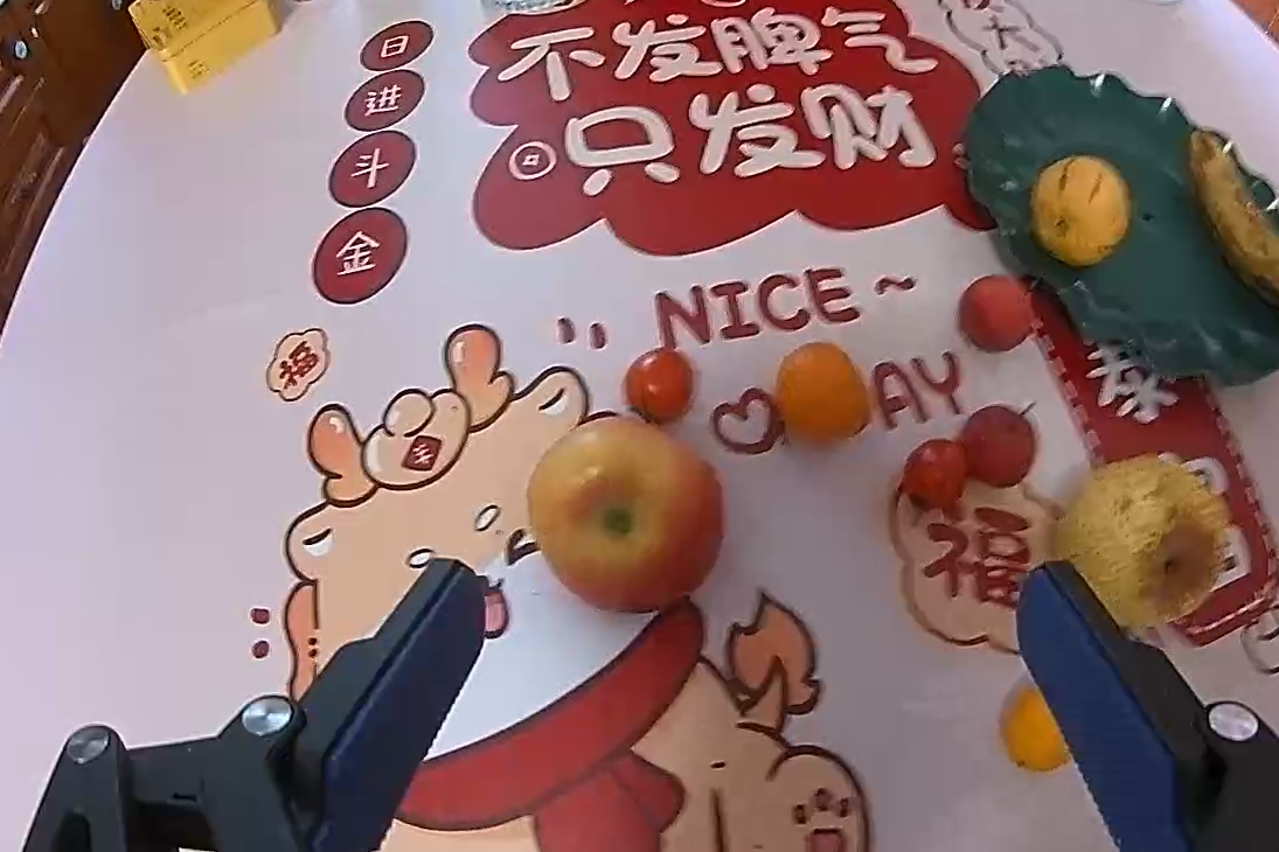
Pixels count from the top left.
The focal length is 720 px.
- Looking at the picture, would you say the red-yellow apple is left or right of the round orange at pixel (820, 392)?
- left
- On the image's horizontal axis, does the yellow box at pixel (204, 22) fall left or right of the yellow-orange citrus?
- left
- In the picture, is the round orange at pixel (820, 392) further left or further right than the spotted banana?
- left
